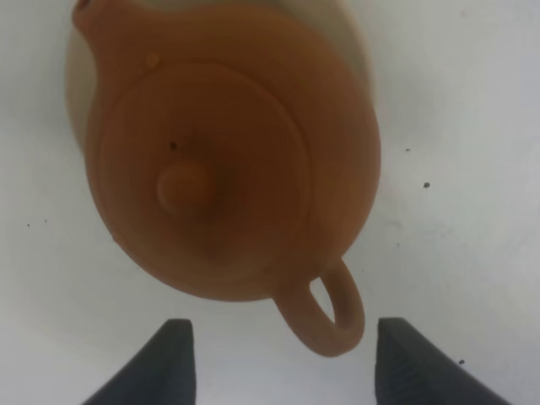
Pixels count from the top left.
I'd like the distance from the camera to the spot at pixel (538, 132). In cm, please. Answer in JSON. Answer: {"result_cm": 16.9}
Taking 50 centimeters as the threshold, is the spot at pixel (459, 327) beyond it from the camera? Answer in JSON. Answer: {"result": false}
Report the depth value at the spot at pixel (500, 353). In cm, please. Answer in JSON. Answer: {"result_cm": 20.8}
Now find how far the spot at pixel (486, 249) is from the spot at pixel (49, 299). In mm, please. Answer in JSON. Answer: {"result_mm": 178}
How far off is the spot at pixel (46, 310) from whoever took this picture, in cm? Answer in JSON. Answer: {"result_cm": 22.6}
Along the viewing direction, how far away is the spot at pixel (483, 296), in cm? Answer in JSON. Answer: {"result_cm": 19.8}
